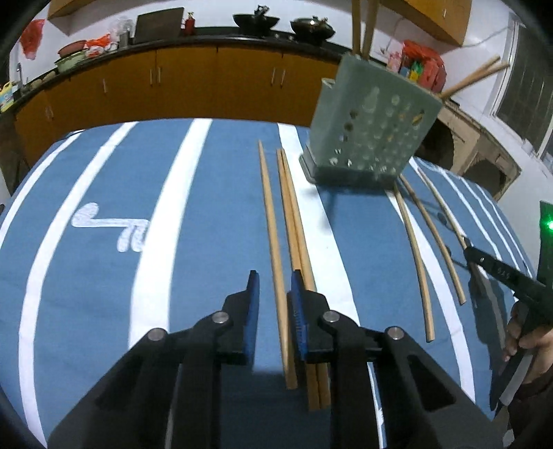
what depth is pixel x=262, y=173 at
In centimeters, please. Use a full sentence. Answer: Pixel x=262, y=173 appears at a camera distance of 22.4 cm.
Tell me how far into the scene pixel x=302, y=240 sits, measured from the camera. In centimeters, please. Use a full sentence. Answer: From where the picture was taken, pixel x=302, y=240 is about 17.0 cm away.
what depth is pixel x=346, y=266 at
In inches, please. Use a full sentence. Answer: The camera sees pixel x=346, y=266 at a depth of 6.6 in.
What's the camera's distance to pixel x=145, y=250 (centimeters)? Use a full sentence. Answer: The distance from the camera to pixel x=145, y=250 is 14.2 cm.
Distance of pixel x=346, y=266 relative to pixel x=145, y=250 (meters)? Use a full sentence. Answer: Measured in 3D, the distance from pixel x=145, y=250 to pixel x=346, y=266 is 0.162 m.
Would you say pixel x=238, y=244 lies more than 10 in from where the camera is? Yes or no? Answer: No.
